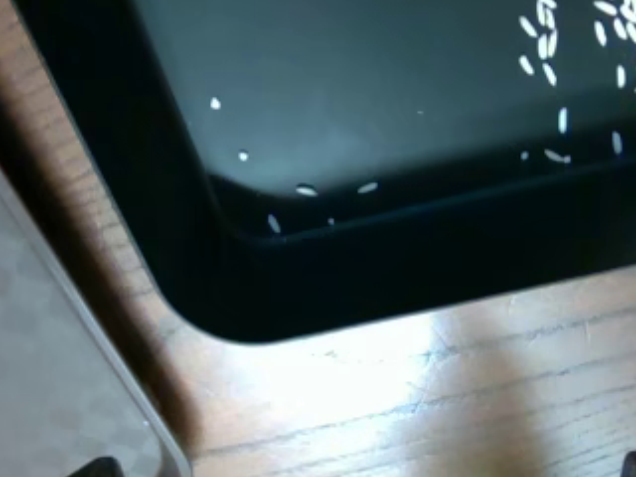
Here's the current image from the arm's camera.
If I'm looking through this camera, how far away is the spot at [241, 400] in meters? No need to be exact.
Answer:
0.25
If I'm looking through this camera, how far away is the spot at [227, 378] in meters? No need to be exact.
Answer:
0.24
If I'm looking through this camera, how far away is the spot at [372, 261] in meters? No need to be exact.
Answer:
0.19
If I'm looking through this camera, how far away is the spot at [374, 197] in meters? No need to be exact.
Answer:
0.20
